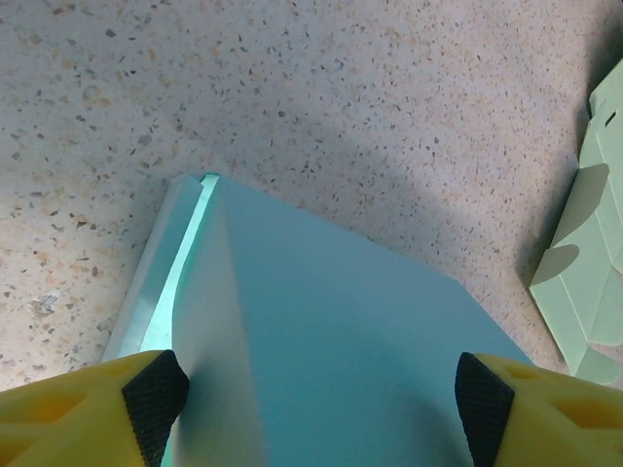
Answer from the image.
From the lens, the box @ [331, 341] is about 108 millimeters away.
The camera sees pixel [296, 256] at a depth of 144 millimeters.
Comparing pixel [589, 105] and pixel [51, 134], the more distant object is pixel [589, 105].
Measured point to point, the box @ [331, 341] and pixel [70, 330] are 102 millimeters apart.
Between pixel [562, 25] and pixel [427, 146], the one more in the foreground is pixel [427, 146].
Measured from the camera, pixel [91, 450] is 60 millimeters away.
